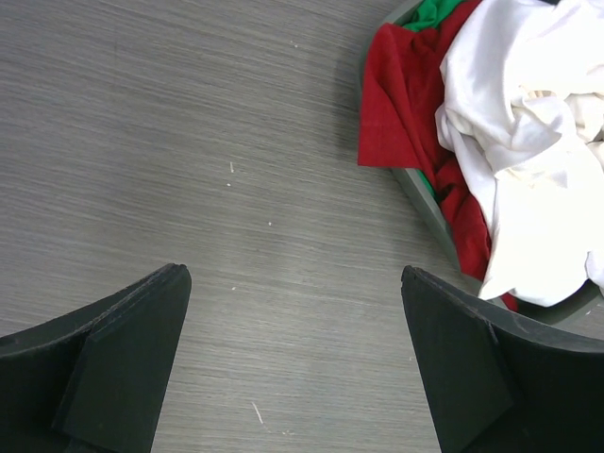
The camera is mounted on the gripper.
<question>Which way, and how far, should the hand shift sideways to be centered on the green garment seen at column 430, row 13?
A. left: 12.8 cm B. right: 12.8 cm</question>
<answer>B</answer>
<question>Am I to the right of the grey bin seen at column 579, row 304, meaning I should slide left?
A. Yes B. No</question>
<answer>B</answer>
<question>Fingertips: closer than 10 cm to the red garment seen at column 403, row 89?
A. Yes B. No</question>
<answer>B</answer>
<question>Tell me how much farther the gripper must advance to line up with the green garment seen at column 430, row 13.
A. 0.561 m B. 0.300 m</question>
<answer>B</answer>
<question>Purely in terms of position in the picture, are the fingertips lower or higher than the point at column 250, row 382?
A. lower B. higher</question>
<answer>B</answer>
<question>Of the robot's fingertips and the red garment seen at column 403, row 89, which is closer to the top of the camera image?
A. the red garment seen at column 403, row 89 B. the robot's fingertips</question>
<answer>A</answer>
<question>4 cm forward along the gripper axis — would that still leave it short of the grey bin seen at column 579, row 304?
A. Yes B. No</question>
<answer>A</answer>
